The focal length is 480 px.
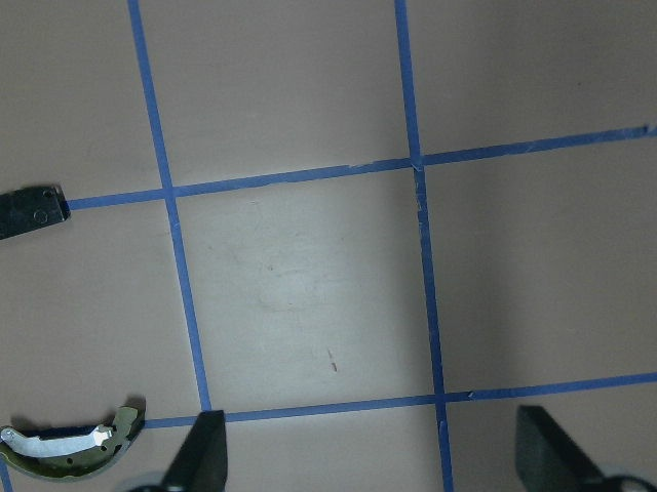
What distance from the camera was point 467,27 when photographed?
1.395 feet

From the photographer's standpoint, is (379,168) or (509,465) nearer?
(379,168)

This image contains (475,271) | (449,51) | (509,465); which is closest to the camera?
(449,51)

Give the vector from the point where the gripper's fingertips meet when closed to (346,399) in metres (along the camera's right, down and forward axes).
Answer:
(0.003, 0.099, 0.331)

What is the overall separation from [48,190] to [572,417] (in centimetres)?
56.7

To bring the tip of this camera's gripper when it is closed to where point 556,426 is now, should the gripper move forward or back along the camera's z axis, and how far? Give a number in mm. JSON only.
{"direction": "back", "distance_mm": 31}

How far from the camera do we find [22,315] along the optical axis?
49.4cm

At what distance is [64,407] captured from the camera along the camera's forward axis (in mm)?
509

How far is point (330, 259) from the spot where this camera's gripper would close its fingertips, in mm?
311

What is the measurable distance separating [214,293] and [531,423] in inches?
15.21

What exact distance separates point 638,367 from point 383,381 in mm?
251

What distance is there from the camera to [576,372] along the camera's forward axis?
47.3 cm

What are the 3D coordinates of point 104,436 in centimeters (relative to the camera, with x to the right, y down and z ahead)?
(-23.0, 19.1, 48.2)

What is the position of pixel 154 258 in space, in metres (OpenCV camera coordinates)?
(-0.177, 0.011, 0.476)

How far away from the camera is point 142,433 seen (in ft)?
1.670

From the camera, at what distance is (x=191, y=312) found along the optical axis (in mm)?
484

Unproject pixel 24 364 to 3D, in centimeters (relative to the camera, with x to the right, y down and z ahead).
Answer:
(-32.5, 12.4, 50.3)

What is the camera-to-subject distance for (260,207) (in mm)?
462

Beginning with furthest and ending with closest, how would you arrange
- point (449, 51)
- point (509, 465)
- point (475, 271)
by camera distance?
point (509, 465)
point (475, 271)
point (449, 51)

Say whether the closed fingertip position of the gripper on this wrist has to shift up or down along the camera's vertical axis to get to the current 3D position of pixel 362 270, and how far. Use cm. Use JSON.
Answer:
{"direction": "up", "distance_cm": 3.6}

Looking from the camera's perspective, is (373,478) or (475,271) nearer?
(475,271)

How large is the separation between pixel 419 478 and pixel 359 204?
0.296m

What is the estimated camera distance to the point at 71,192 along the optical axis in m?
0.469

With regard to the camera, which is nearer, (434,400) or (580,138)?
(580,138)

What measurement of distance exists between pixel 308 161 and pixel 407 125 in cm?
9.8

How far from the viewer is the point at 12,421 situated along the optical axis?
0.515 metres

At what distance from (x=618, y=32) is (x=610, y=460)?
1.369 feet
